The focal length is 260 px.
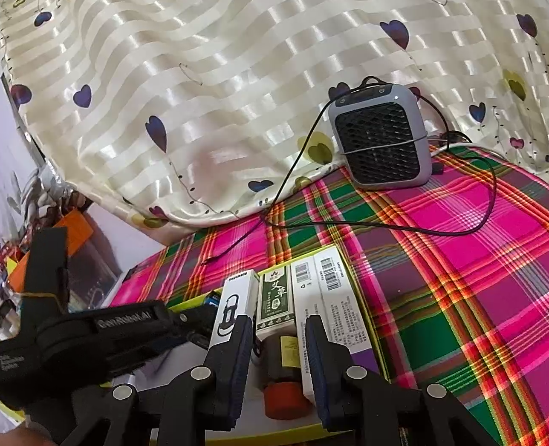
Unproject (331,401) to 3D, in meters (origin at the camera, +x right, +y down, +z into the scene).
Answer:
(0.017, 0.052, 0.063)

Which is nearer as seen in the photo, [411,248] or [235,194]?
[411,248]

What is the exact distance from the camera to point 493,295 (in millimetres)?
135

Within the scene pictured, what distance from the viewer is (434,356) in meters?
0.13

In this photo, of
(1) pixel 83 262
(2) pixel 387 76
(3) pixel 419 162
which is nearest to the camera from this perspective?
(3) pixel 419 162

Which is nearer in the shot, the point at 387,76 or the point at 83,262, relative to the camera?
the point at 387,76

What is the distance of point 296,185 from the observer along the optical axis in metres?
0.44

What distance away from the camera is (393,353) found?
0.482 feet

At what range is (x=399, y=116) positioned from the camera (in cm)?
25.6

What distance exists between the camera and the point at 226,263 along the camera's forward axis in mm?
359

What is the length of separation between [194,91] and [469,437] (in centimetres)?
43.2

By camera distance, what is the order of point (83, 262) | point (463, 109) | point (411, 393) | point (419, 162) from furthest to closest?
point (83, 262), point (463, 109), point (419, 162), point (411, 393)

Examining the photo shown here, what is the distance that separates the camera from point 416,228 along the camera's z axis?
0.23 metres

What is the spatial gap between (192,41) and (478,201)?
482mm

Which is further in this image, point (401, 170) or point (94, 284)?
point (94, 284)

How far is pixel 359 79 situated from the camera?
14.61 inches

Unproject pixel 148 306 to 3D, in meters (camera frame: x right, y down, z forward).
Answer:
(-0.071, 0.045, 0.129)

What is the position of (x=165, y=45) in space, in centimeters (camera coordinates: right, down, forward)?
(-17.4, -29.1, 32.5)

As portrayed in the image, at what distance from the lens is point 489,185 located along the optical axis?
0.23 metres

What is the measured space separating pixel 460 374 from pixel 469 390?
1.3 centimetres

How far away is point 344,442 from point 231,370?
0.335 feet

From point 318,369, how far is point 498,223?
0.23 meters

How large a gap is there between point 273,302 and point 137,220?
38.3 centimetres
